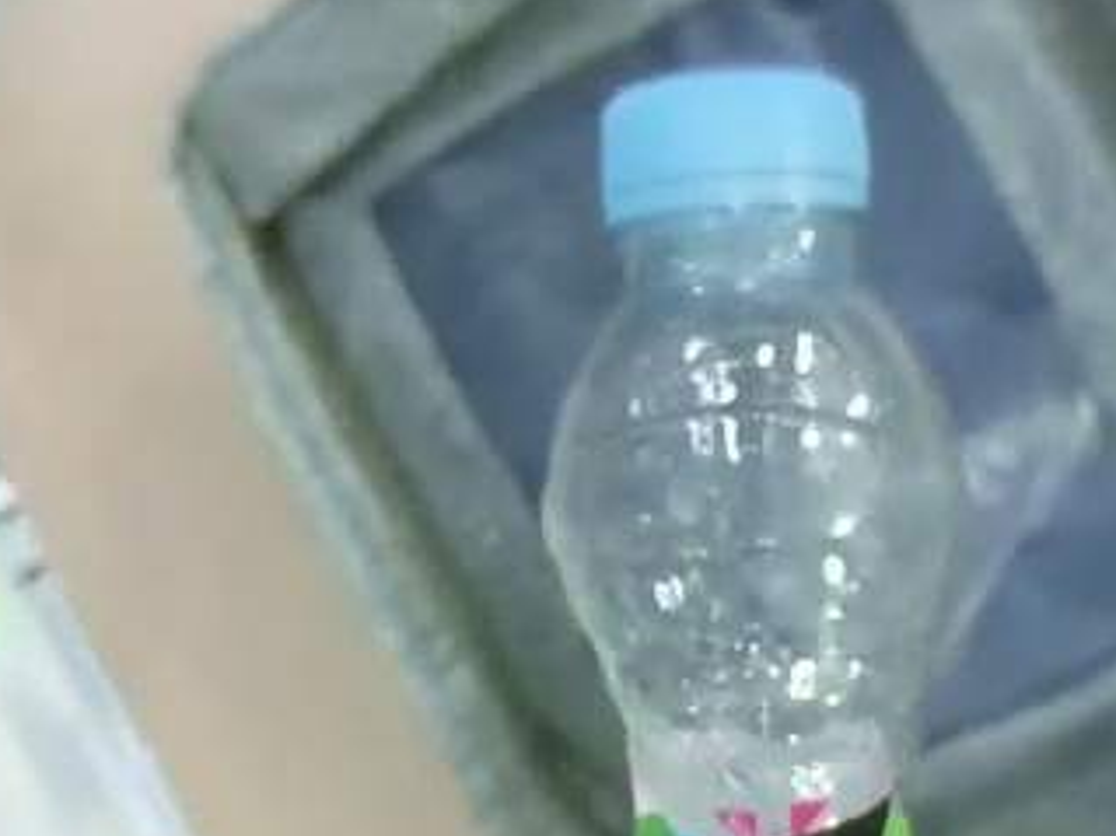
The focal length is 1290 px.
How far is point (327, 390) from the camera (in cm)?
32.1
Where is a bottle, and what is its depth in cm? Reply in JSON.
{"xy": [753, 477], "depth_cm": 12.9}
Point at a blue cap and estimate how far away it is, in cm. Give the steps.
Location: (704, 138)
Endpoints: (603, 149), (865, 133)
Size in pixels = √((865 - 603)² + (149 - 133)²) = 262 px
Physical size ≈ 2.9 cm
Distance = focal length × physical size / size in pixels = 1290 × 2.9 / 262 = 14.3 cm
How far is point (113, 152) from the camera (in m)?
0.368
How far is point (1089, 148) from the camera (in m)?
0.320
